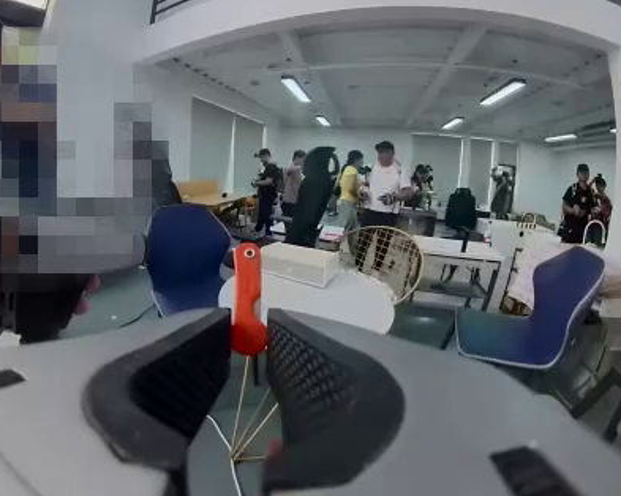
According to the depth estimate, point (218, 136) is 4.06m from the camera.
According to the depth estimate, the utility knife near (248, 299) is 0.12m from the camera.
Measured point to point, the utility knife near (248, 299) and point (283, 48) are 3.40m apart.
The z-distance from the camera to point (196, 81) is 3.02m.
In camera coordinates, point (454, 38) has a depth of 1.91m.
